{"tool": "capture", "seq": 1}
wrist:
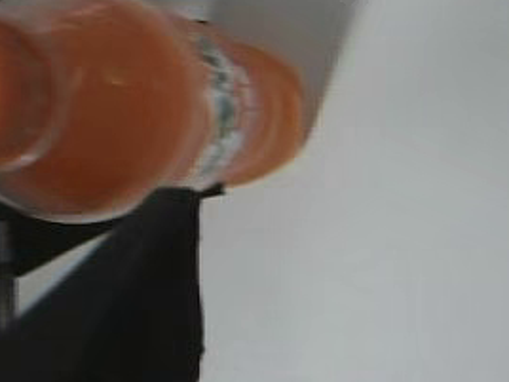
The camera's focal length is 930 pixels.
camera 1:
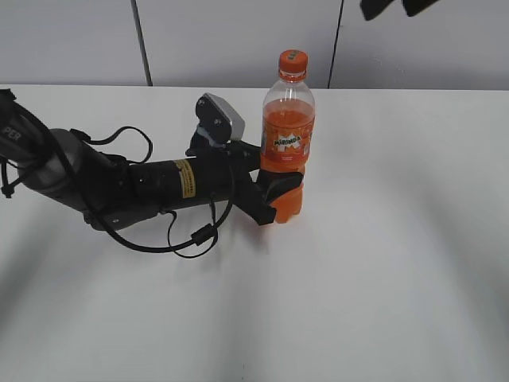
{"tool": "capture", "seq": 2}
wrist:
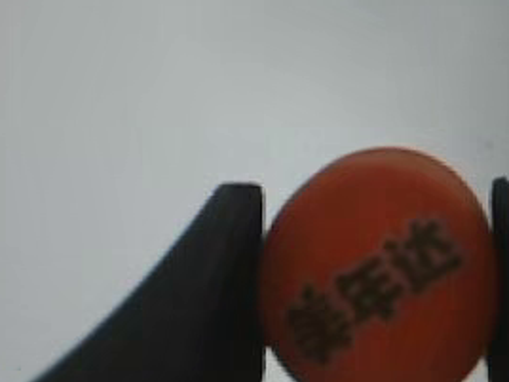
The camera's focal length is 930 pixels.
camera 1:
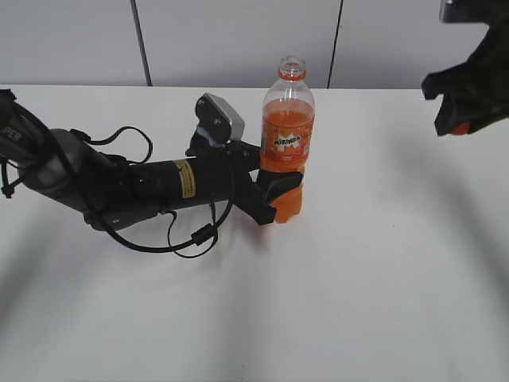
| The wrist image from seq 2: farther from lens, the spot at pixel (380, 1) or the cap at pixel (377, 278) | the spot at pixel (380, 1) |
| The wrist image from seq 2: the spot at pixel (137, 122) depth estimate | 0.281 metres |
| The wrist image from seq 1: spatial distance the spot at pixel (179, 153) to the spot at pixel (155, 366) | 0.148 metres |
